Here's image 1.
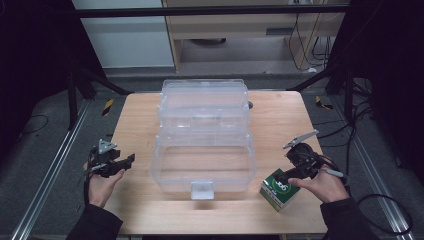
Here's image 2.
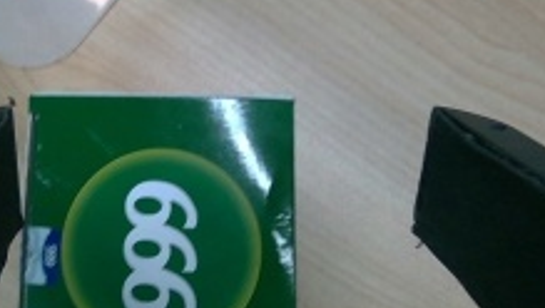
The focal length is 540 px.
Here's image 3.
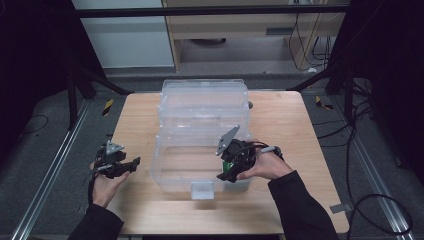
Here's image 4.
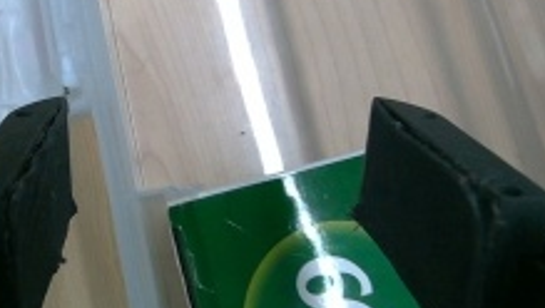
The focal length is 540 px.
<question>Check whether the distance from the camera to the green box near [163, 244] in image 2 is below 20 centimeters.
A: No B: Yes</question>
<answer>B: Yes</answer>
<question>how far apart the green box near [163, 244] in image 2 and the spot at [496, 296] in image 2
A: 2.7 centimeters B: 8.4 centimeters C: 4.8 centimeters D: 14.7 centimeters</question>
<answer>B: 8.4 centimeters</answer>
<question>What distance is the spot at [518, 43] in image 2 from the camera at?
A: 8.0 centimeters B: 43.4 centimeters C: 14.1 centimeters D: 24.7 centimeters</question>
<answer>D: 24.7 centimeters</answer>
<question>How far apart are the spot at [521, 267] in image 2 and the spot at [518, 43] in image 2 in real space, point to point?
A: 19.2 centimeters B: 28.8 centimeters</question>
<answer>A: 19.2 centimeters</answer>
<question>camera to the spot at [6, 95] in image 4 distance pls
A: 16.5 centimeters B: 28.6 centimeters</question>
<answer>A: 16.5 centimeters</answer>
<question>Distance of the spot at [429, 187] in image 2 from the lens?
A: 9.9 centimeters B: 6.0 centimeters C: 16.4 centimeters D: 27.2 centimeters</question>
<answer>A: 9.9 centimeters</answer>
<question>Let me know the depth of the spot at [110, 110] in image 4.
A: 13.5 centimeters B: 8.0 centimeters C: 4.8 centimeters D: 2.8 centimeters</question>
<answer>A: 13.5 centimeters</answer>
